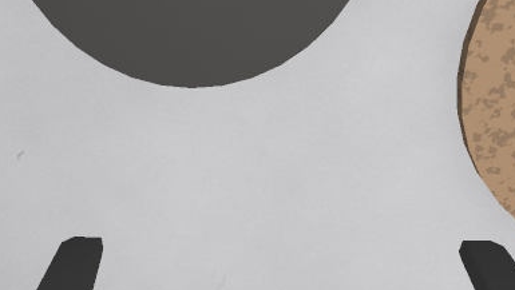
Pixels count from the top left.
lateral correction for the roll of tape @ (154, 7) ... left
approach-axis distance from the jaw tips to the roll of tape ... 0.8 in
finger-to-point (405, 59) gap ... 1.9 in
